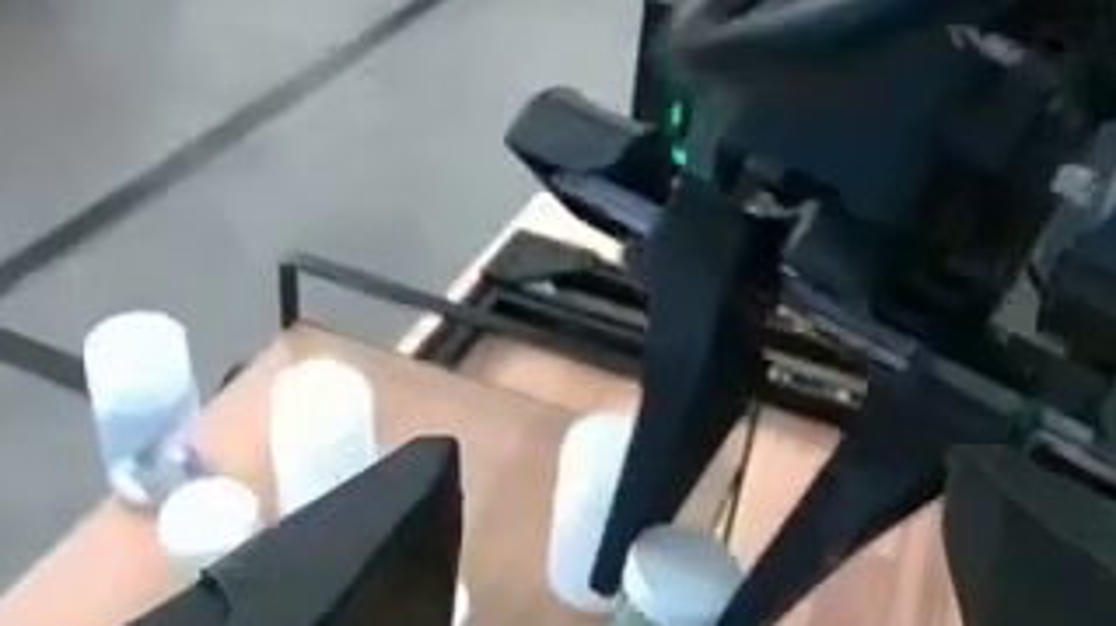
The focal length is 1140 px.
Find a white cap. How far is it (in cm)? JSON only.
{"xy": [680, 571], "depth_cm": 24.3}
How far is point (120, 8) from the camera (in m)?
3.13
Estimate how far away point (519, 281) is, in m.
0.74
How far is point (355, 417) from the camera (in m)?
0.36
